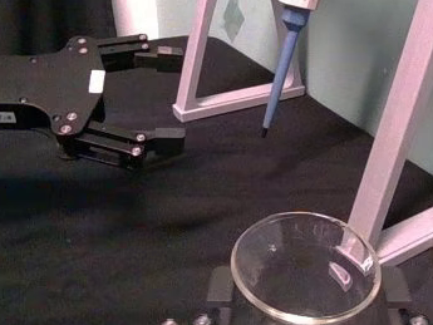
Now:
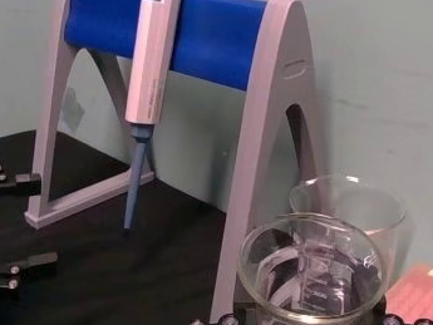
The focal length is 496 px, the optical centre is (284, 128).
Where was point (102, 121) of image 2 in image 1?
[260, 29]
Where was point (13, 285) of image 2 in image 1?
[136, 152]
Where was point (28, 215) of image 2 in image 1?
[175, 107]
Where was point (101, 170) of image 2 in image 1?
[251, 78]
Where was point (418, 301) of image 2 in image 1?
out of view
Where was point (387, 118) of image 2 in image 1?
out of view
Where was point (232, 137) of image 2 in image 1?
[397, 51]
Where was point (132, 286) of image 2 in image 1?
[263, 193]
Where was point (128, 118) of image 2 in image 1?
out of view
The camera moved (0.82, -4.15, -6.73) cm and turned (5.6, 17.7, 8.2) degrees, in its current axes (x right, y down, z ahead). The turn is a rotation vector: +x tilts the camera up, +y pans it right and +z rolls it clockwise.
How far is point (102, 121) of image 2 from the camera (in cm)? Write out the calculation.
Same point in image 1: (260, 29)
Lens distortion: small
Corrected for the turn = (260, 29) rotated by (-5.6, -17.7, -8.2) degrees = (89, 90)
Disparity in y = 90 - 121 = -31 px
Pixels from centre = 90 - 128 = -38 px
Depth = (focal length × move down - pixels from centre × move ahead) / disparity = (496 × (-4.15) - (-38) × (-6.73)) / (-31) = (-2058.4 - 255.74) / (-31) = -2314.14 / (-31) = 74.6 cm
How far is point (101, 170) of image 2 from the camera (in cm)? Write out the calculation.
Same point in image 1: (251, 78)
Lens distortion: small
Corrected for the turn = (251, 78) rotated by (-5.6, -17.7, -8.2) degrees = (86, 142)
Disparity in y = 142 - 170 = -28 px
Pixels from centre = 142 - 128 = 14 px
Depth = (focal length × move down - pixels from centre × move ahead) / disparity = (496 × (-4.15) - 14 × (-6.73)) / (-28) = (-2058.4 - (-94.22)) / (-28) = -1964.18 / (-28) = 70.1 cm
